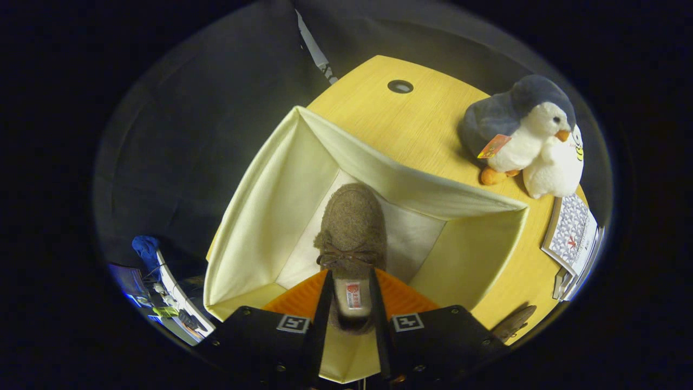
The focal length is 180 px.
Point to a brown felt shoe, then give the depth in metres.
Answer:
(352, 222), 0.207 metres

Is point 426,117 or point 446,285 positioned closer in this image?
point 446,285

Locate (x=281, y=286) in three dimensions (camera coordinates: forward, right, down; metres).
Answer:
(0.271, -0.128, 0.175)

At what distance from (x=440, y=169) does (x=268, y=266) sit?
0.321 m

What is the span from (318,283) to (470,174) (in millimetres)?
290

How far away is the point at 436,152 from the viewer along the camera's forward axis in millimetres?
270

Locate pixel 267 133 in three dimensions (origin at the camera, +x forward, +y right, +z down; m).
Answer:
(0.648, -0.360, -0.337)

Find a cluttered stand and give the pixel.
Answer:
[173, 303]

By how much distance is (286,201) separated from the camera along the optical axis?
0.193m

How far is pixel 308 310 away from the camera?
0.260ft

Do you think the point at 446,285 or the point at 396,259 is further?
the point at 396,259

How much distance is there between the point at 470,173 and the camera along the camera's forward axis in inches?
9.90

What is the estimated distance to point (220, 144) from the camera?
0.505m

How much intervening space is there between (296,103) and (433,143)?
0.637 m

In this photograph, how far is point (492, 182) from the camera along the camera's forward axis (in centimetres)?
22.0

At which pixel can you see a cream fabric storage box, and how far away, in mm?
(260,216), 160 mm

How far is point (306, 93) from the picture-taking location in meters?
0.619

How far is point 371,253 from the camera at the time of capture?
0.185m

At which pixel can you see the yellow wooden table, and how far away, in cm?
(433, 124), 28.1 cm

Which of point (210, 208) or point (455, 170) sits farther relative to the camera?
point (210, 208)

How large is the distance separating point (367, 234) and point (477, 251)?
0.393ft
